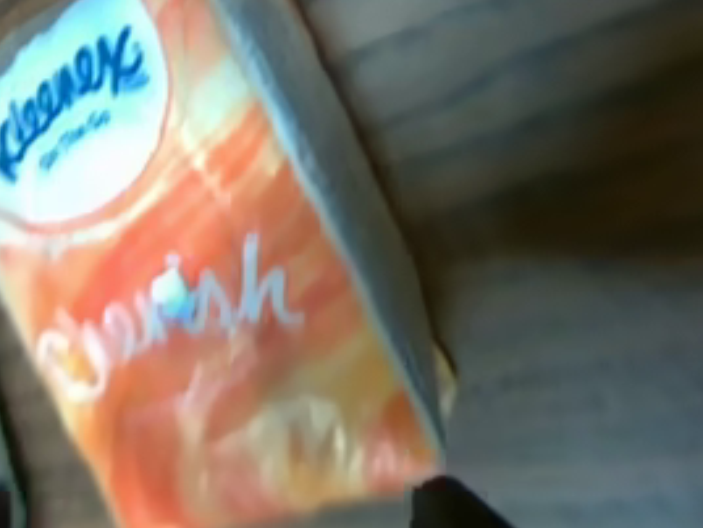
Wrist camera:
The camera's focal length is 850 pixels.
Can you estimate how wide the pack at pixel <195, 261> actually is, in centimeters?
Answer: About 5.5 cm across.
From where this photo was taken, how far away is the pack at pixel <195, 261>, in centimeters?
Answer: Looks like 10.8 cm.
